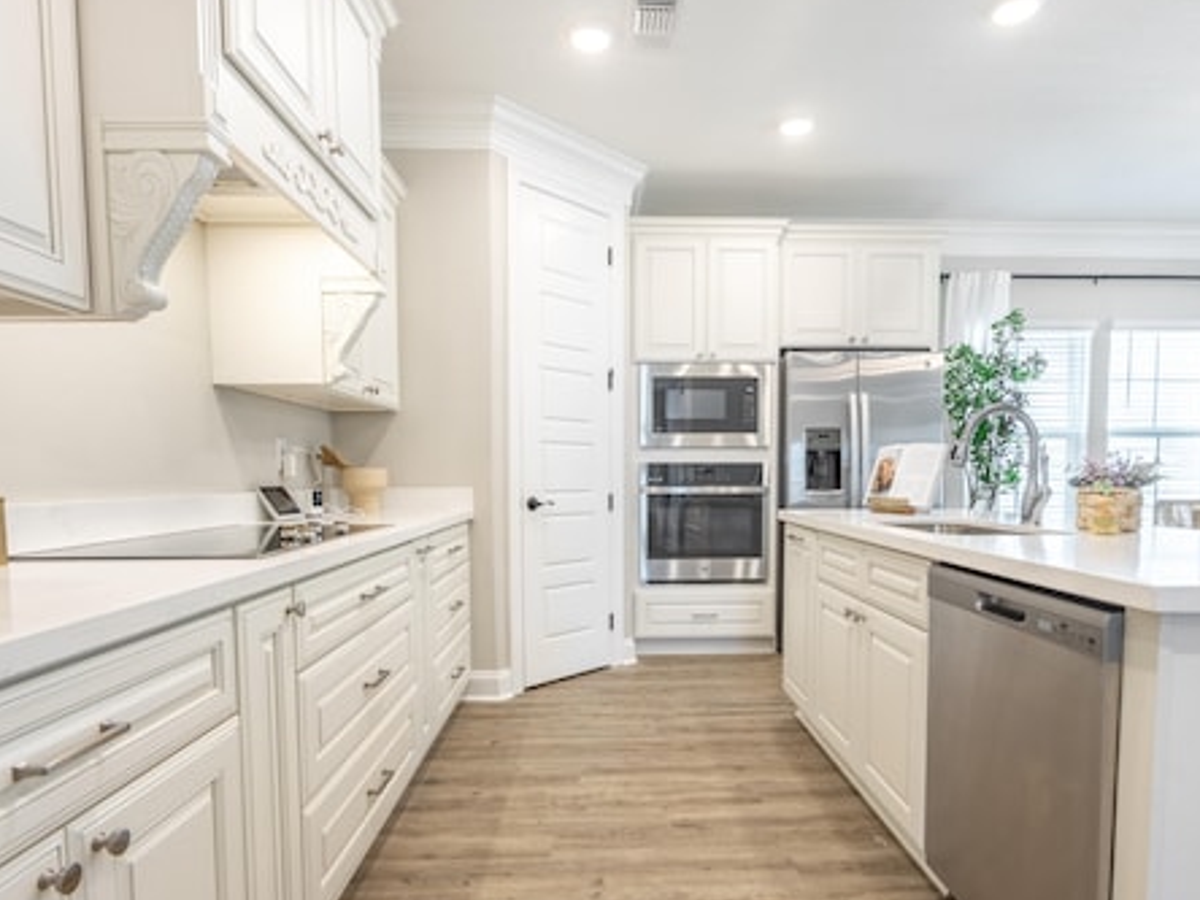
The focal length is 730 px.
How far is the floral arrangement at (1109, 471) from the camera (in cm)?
200.4
